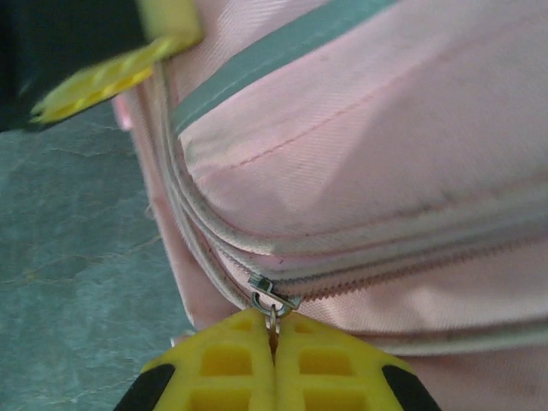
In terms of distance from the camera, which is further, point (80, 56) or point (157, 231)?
point (157, 231)

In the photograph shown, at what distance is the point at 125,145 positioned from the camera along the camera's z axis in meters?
0.244

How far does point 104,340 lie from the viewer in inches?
8.36

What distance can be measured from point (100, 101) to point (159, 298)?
12.7 centimetres

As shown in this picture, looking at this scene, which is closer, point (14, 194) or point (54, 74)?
point (54, 74)

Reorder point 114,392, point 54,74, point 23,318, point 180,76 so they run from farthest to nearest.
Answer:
point 23,318
point 114,392
point 180,76
point 54,74

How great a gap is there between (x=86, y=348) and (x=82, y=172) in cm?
12.7

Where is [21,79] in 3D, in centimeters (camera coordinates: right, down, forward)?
(-6.3, -3.1, 8.2)

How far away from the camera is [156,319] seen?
0.203 metres

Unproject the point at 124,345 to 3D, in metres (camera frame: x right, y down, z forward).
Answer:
(-0.095, 0.089, 0.207)

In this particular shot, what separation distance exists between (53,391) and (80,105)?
202mm

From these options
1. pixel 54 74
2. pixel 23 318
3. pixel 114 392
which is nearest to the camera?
pixel 54 74

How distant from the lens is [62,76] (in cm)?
8.5

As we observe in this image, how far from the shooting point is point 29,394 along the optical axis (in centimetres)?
22.2

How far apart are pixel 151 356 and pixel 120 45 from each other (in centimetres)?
17.4

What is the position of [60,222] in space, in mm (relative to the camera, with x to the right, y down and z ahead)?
(-163, 15, 250)

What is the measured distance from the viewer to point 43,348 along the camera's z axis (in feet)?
0.746

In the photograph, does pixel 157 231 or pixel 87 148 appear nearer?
pixel 157 231

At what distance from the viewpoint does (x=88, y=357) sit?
21.3 centimetres

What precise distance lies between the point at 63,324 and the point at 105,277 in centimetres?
4.5

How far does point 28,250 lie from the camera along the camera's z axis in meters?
0.254

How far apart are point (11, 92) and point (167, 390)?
8.0 cm

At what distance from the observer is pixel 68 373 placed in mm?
216
